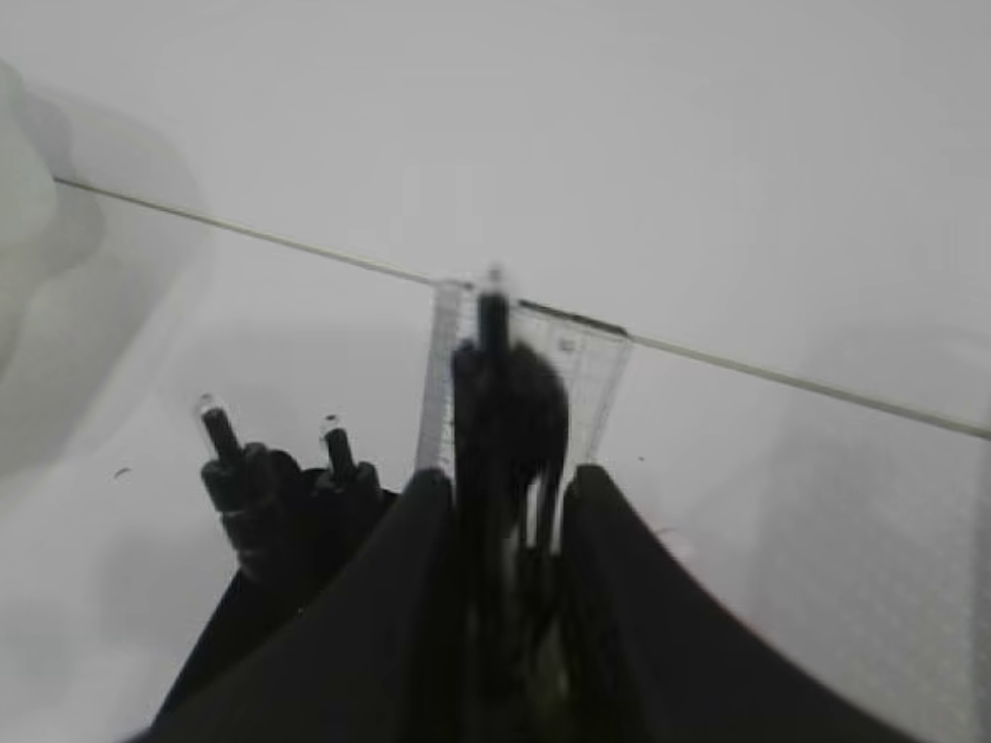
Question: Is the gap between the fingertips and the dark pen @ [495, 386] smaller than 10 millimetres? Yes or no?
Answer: No

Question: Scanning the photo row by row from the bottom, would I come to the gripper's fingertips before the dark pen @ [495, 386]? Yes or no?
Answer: Yes

